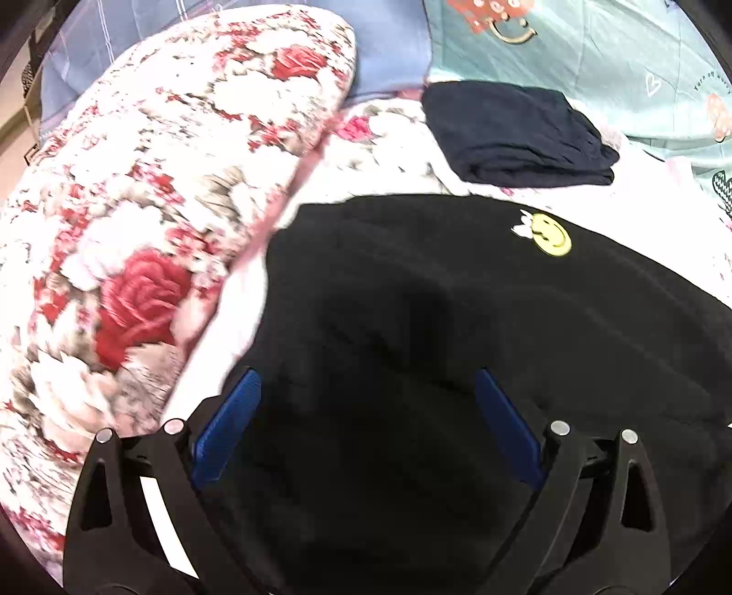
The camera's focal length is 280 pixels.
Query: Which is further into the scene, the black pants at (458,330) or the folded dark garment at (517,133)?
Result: the folded dark garment
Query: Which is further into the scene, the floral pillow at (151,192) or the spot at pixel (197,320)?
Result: the spot at pixel (197,320)
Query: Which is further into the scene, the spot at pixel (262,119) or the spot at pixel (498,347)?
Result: the spot at pixel (262,119)
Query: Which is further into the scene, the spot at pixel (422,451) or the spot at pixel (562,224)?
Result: the spot at pixel (562,224)
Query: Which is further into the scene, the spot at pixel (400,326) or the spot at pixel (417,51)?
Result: the spot at pixel (417,51)
